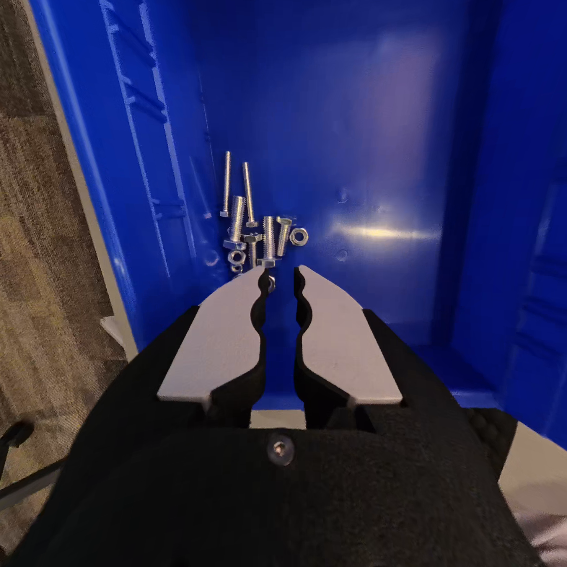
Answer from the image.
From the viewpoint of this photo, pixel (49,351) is 45.6 in away.
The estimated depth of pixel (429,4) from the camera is 5.5 in.
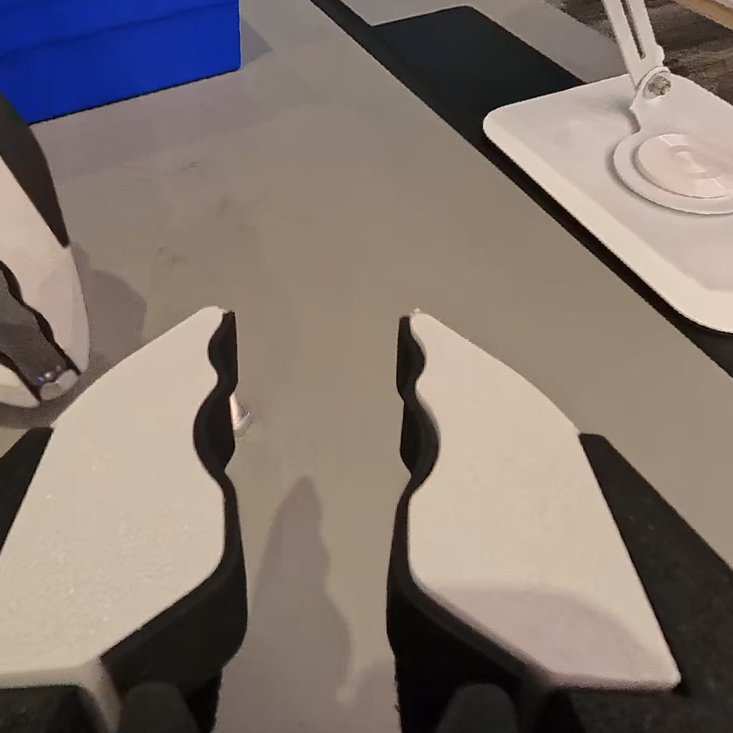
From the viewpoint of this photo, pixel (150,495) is 3.1 in away.
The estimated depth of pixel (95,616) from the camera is 2.5 in.
